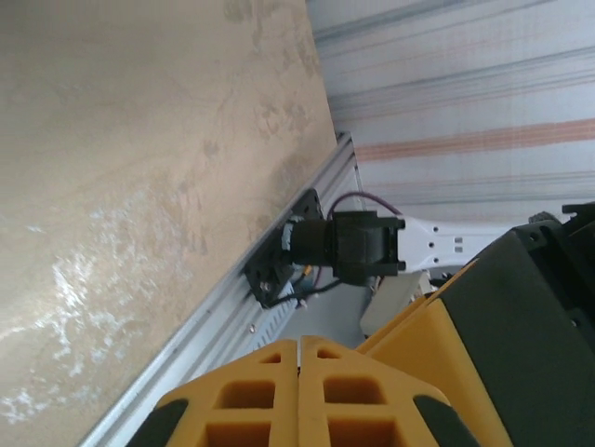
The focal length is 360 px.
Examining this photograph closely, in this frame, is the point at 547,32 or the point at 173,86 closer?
the point at 173,86

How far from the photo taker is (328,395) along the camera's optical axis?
7.1 cm

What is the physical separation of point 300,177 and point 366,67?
10.18 inches

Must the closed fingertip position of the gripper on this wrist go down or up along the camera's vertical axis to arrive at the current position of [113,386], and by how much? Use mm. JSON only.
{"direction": "down", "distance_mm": 91}

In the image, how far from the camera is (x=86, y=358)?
254mm

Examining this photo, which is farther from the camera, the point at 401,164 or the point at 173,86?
the point at 401,164

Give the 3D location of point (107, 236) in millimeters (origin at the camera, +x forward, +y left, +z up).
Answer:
(269, 139, -11)

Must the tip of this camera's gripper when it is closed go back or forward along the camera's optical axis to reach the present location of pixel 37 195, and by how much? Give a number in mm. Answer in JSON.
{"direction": "forward", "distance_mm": 134}

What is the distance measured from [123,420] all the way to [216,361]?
0.108m

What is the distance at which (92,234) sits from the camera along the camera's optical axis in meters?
0.259

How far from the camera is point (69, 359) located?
9.61 inches

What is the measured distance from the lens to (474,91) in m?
0.593

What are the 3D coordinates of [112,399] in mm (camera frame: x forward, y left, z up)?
(271, 137, -134)

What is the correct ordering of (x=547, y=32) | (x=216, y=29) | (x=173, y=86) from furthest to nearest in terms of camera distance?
(x=547, y=32) > (x=216, y=29) > (x=173, y=86)

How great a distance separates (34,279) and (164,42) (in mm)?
219

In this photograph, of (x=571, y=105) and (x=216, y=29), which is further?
(x=571, y=105)

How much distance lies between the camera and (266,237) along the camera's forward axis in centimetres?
45.4

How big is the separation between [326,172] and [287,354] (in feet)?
1.804

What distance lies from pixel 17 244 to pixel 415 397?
24.5 cm

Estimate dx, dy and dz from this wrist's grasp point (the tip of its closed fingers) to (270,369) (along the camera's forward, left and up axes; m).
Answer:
(-0.020, 0.006, 0.004)

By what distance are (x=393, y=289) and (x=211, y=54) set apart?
0.529 m

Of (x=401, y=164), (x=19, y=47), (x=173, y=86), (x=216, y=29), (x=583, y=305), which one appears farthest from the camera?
(x=401, y=164)

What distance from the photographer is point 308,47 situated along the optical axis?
56.2 centimetres

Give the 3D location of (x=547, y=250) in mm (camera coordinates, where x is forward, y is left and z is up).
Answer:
(111, -79, -9)

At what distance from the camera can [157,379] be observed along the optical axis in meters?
0.307

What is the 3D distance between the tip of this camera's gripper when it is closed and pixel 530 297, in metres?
0.070

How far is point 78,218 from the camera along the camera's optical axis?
0.822 ft
